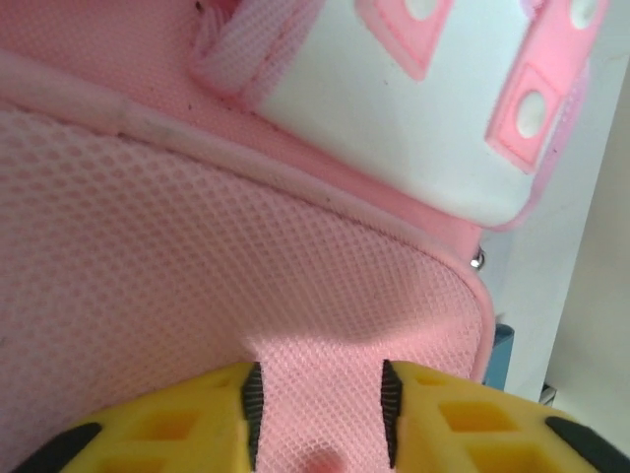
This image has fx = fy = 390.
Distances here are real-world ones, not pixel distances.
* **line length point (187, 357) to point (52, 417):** 24 mm
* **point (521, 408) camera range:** 66 mm
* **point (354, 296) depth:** 94 mm
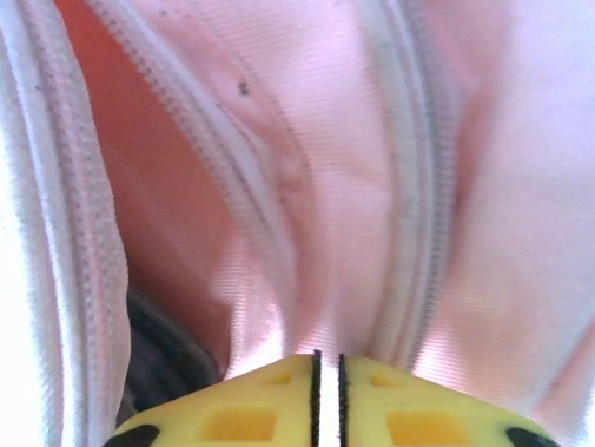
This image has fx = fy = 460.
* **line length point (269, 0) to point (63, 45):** 33 mm
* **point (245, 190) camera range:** 87 mm
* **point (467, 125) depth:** 81 mm
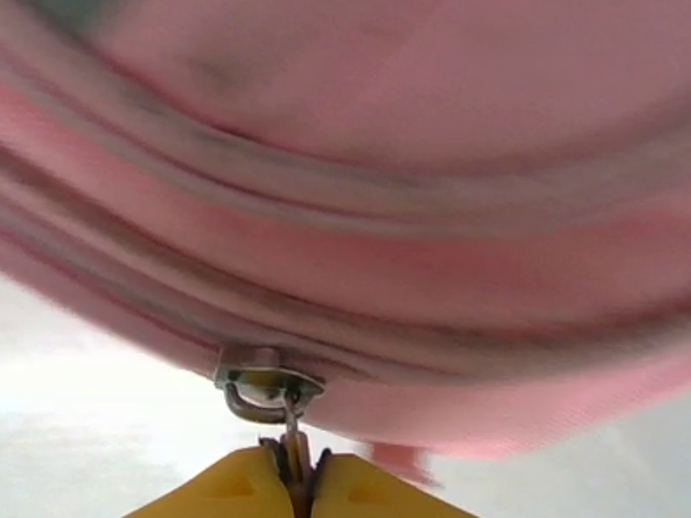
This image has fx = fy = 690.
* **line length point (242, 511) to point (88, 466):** 159 mm
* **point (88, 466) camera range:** 212 mm
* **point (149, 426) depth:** 211 mm
